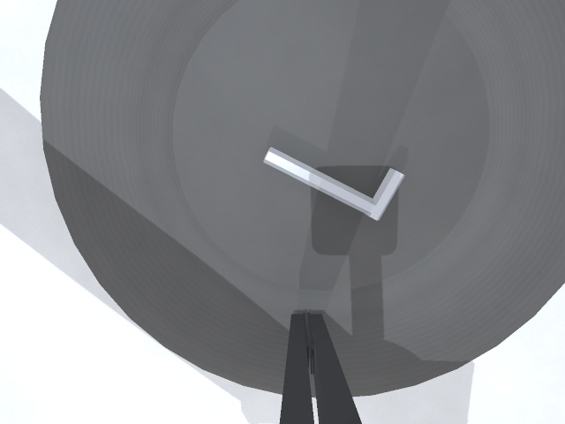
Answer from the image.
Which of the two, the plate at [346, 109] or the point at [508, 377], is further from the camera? the point at [508, 377]
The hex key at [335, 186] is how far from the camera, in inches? approx. 6.6in
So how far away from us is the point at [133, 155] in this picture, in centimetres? approx. 16.8cm
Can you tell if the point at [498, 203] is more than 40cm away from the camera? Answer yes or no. no
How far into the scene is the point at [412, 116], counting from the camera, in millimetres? approx. 168mm
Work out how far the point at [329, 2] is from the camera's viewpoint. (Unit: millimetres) approx. 158mm
